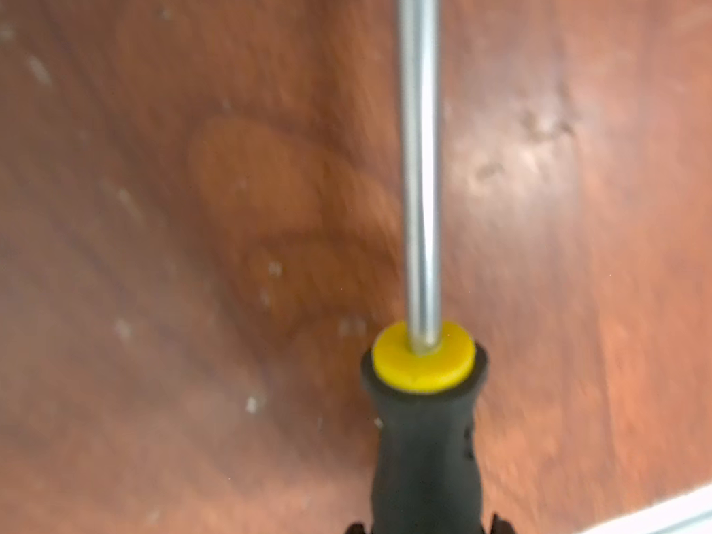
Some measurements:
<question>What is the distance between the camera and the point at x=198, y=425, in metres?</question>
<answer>0.10 metres</answer>
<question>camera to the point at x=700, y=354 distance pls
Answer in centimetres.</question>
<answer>10 centimetres</answer>
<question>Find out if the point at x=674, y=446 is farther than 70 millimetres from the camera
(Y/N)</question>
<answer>Y</answer>
